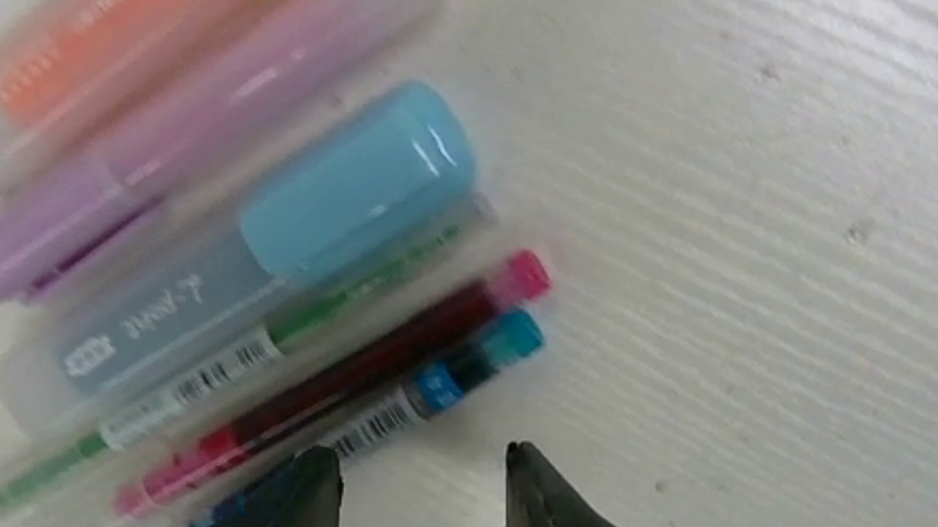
Suppose the frame gets spun around a half turn. Would the blue pen at (458, 369) then be to the left or right of the thin green pen at (194, 380)?
(a) left (b) right
a

Looking from the camera, where would a wedge on the blue pen at (458, 369) stop it from drifting sideways into the thin green pen at (194, 380), right or left?
(a) right (b) left
b

